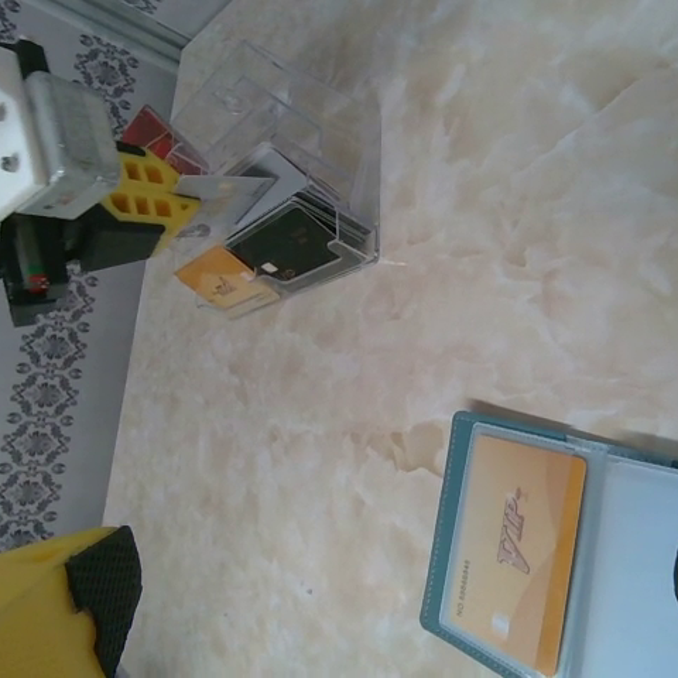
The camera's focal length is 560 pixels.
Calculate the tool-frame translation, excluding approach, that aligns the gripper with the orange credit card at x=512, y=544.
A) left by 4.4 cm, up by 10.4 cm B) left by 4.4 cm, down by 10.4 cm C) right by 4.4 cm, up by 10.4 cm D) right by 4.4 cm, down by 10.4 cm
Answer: D) right by 4.4 cm, down by 10.4 cm
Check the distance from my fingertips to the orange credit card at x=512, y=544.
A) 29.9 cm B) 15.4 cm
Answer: B) 15.4 cm
